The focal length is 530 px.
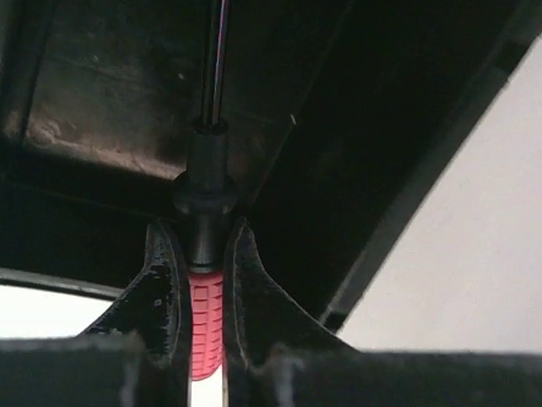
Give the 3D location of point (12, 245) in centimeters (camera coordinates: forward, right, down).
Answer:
(18.1, -9.2, 1.5)

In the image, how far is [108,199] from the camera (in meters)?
0.215

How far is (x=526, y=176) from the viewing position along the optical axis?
266 mm

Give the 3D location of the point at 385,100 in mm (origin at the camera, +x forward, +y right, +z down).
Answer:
(158, 33, -30)

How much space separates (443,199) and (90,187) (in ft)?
0.541

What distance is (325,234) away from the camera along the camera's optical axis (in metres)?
0.172

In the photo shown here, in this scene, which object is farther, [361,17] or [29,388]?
[361,17]

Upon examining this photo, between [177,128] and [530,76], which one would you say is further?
[530,76]

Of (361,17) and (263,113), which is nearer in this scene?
(361,17)

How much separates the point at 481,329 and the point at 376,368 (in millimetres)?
328

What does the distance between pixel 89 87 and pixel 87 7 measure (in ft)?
0.097

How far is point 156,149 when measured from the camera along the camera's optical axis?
0.209 m

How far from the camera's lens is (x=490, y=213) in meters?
0.276

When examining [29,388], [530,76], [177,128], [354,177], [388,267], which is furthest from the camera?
[388,267]

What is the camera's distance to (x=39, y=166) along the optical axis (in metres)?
0.199

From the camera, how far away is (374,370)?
0.114 feet

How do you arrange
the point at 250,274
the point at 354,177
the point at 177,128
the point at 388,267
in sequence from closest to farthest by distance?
the point at 250,274 < the point at 354,177 < the point at 177,128 < the point at 388,267

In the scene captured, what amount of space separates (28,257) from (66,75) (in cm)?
6.7

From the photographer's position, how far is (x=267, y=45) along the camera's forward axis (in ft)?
0.628

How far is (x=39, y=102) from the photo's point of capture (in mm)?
185

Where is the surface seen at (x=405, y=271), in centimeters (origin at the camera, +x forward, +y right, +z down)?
(28.8, 7.0, 3.6)

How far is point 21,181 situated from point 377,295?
0.191m

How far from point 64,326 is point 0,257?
0.094m
